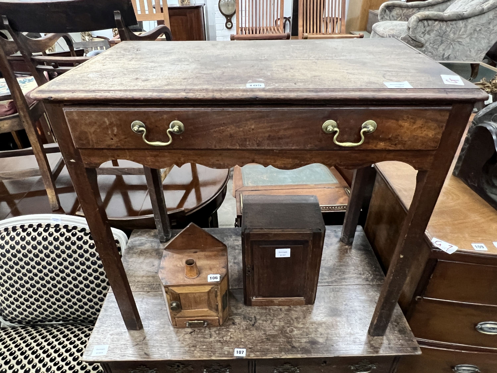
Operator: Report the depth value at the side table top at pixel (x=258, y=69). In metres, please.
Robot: 0.784
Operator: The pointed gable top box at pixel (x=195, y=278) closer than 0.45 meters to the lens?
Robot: No.
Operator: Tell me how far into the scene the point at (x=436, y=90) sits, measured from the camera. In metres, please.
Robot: 0.664
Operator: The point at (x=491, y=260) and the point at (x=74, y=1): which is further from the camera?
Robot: point at (x=74, y=1)
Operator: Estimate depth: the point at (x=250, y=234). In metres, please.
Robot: 0.941
